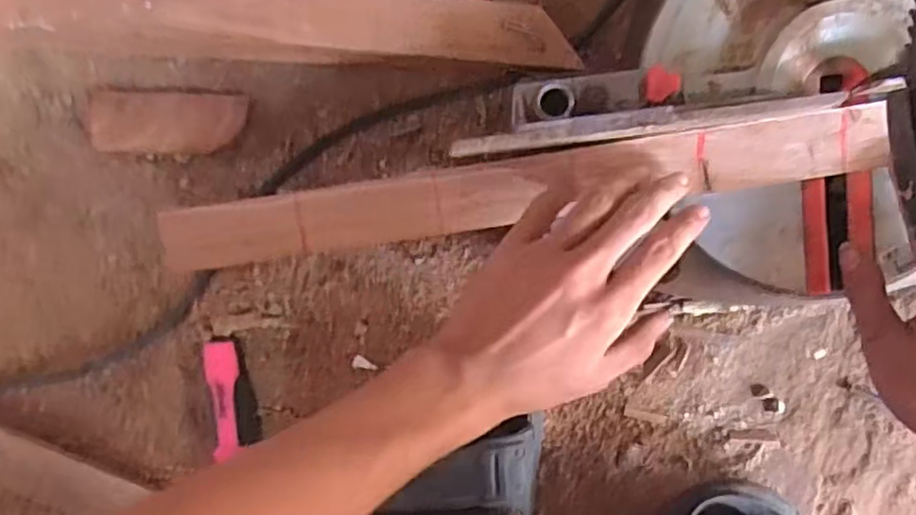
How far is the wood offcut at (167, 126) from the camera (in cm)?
42.4
